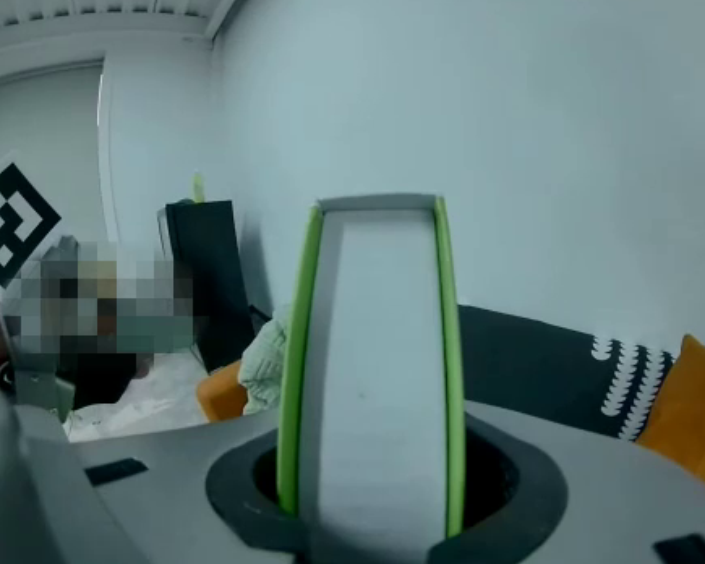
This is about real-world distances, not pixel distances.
The distance separating the spot at (563, 109) and the spot at (337, 480) is roughly 690 mm.
Looking through the camera, the book at (375, 346) is about 76 mm away.
From where the picture was taken, the spot at (337, 480) is about 63 mm away.
The distance between the lens and the spot at (564, 196) is 401 mm.
